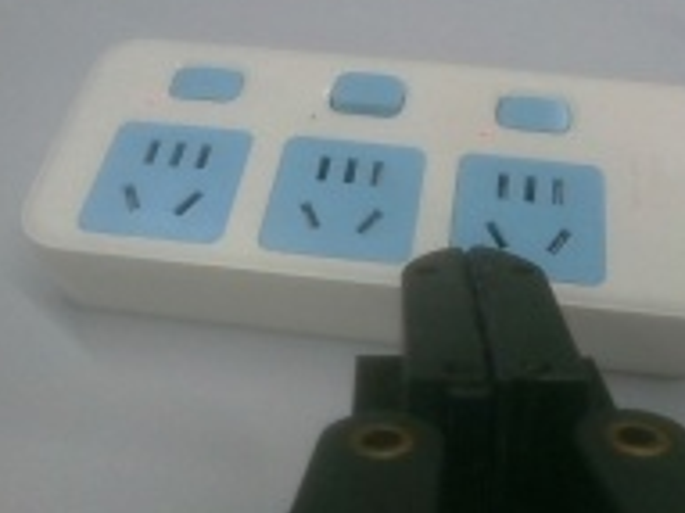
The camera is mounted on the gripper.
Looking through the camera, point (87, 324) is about 7.8in away.
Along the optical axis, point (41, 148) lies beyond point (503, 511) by 6.0in.
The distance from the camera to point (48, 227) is 7.1in.
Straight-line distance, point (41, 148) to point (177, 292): 3.1in.
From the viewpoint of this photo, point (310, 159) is 7.4in away.
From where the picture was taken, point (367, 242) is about 6.8in away.
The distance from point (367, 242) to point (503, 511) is 3.9in.
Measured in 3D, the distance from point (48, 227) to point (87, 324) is 1.2in.
